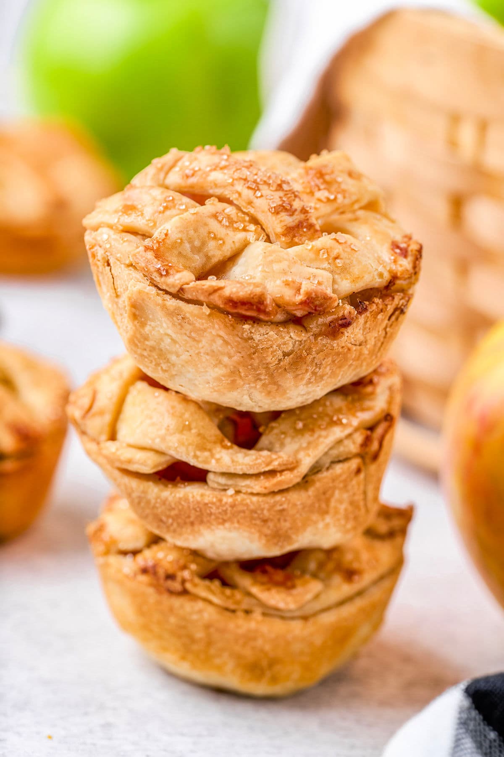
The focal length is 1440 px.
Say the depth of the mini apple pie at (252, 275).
~305 mm
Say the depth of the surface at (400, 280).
~320 mm
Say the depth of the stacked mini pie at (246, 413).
~335 mm
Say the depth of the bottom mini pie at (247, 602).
~336 mm
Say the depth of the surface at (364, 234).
~325 mm
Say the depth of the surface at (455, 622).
~396 mm
